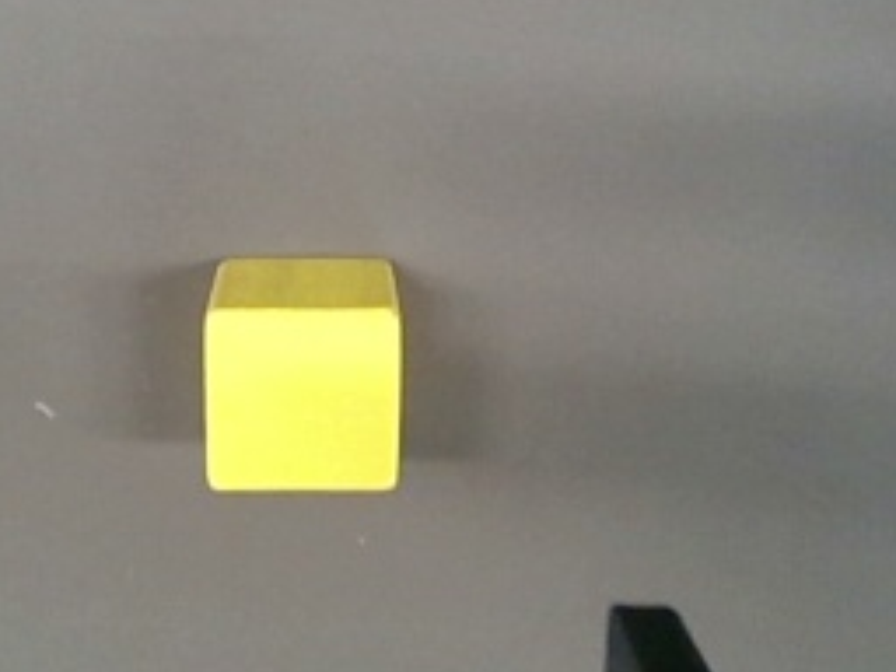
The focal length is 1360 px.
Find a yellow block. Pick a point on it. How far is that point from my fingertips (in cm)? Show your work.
Where the fingertips would meet: at (220, 638), depth ≈ 16.4 cm
Yellow block: at (306, 330), depth ≈ 34.3 cm
Ahead = object depth − fingertip depth = 34.3 − 16.4 = 17.9 cm
Right of the fingertips ≈ 1.0 cm
Down from the fingertips ≈ -1.3 cm
Straight-line distance = √(ahead² + right² + down²) = √(17.9² + 1.0² + (-1.3)²) = 18.0 cm
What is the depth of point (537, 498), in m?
0.404
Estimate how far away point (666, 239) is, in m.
0.388
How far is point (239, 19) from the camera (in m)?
0.376
